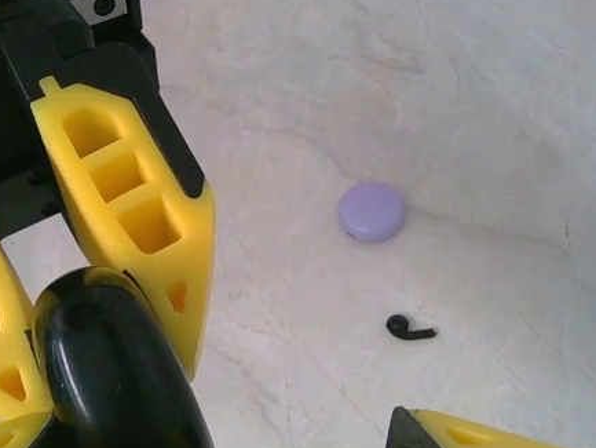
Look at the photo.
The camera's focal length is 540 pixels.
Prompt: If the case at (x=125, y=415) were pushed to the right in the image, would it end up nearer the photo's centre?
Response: yes

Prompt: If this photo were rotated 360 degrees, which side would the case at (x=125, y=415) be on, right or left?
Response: left

